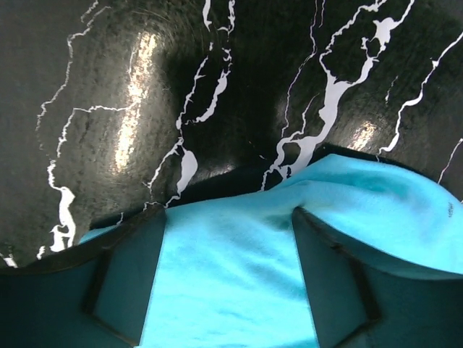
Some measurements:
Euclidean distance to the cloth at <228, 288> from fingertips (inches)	2
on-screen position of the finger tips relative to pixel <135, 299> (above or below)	above
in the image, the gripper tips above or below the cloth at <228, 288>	above
